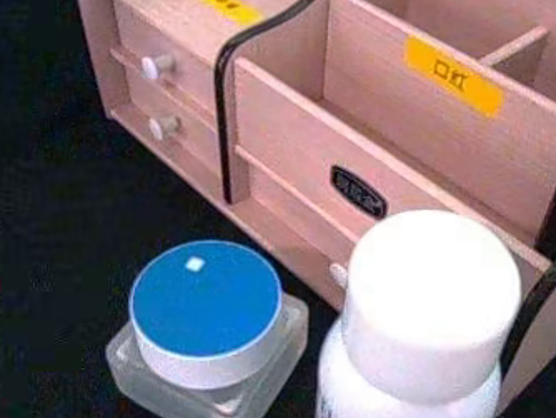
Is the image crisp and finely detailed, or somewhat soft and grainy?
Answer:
Somewhat soft and grainy
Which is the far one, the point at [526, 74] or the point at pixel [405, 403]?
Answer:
The point at [526, 74].
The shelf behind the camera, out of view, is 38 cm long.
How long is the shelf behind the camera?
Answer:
38 cm
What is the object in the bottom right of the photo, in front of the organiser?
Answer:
A bottle with a cap
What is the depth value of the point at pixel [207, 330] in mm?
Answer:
226 mm.
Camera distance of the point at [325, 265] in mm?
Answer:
308 mm.
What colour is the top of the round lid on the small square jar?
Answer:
The top of the lid is blue.
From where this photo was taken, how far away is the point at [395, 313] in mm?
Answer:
123 mm.
